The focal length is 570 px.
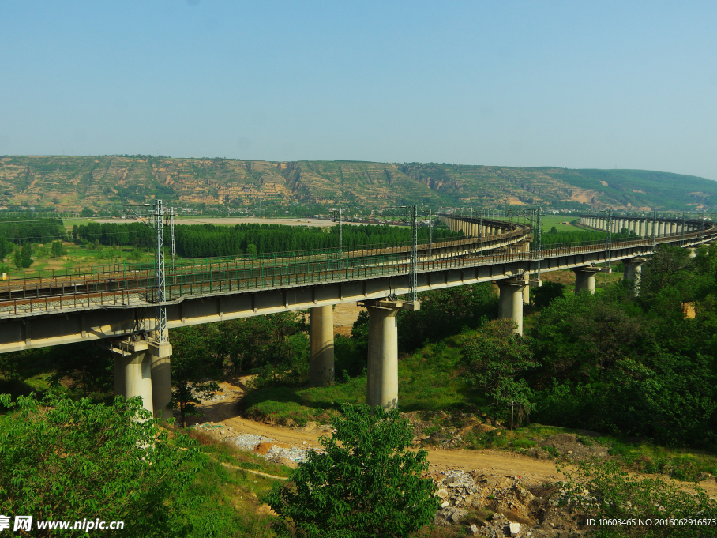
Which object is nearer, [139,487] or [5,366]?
[139,487]

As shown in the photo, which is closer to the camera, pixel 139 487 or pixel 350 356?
pixel 139 487

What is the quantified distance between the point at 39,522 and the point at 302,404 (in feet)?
109

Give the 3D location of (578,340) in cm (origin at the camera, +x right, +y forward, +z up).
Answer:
(1685, 4353, -551)

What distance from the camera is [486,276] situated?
53.9 m

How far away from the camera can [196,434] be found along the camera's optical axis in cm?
3675

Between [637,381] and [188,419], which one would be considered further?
[188,419]

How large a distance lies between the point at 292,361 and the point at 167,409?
18700 millimetres

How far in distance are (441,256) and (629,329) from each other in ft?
79.4

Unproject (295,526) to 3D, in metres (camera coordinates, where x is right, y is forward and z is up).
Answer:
(-1.90, 17.24, -7.79)

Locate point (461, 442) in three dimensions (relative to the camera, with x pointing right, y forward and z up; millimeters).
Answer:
(6493, 35837, -10897)

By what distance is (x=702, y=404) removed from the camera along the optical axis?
31751 mm

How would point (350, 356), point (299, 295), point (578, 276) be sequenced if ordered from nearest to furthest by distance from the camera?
point (299, 295), point (350, 356), point (578, 276)

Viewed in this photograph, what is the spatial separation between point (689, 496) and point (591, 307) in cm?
2861

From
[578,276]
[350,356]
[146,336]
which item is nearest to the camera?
[146,336]

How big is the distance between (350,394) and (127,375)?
69.3 feet

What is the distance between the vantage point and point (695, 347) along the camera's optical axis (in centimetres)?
3825

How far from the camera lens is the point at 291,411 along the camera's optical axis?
43059 millimetres

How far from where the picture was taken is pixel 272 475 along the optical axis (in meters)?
30.2

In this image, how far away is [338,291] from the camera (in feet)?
134

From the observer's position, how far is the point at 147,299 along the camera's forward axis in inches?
1219

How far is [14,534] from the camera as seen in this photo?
494 inches

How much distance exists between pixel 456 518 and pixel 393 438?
9323 millimetres
